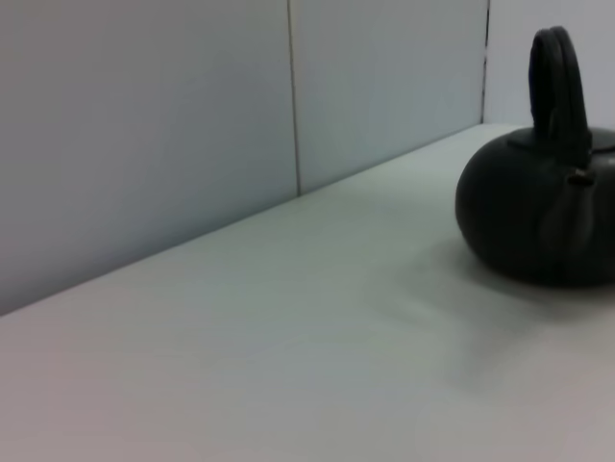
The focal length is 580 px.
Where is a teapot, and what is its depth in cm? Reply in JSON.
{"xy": [534, 201], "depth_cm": 34.0}
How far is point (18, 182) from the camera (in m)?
0.388
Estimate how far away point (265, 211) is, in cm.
55.8
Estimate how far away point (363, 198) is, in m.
0.573
